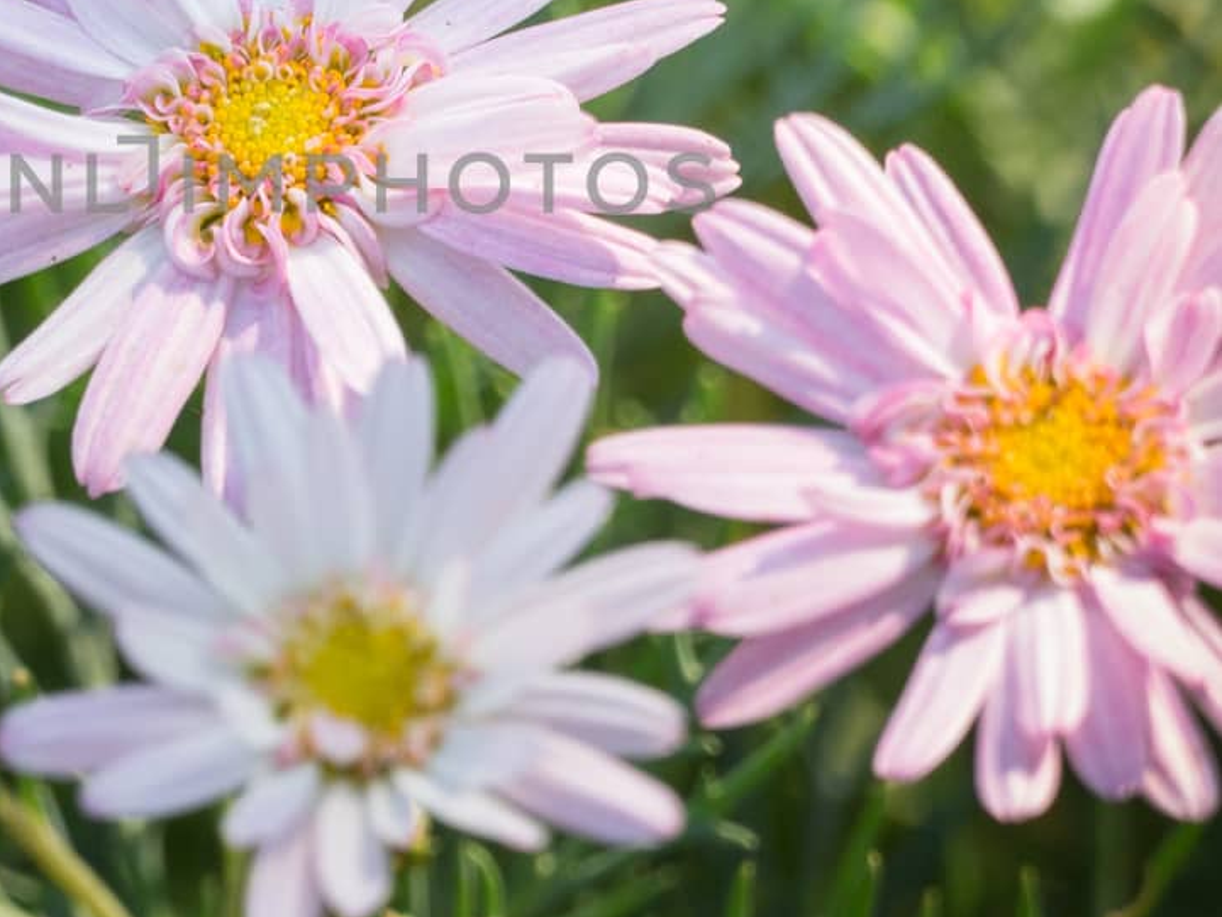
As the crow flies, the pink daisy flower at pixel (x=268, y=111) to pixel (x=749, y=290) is 27 mm.
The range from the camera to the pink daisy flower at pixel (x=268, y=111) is 190 mm.
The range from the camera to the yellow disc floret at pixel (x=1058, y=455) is 179 mm.
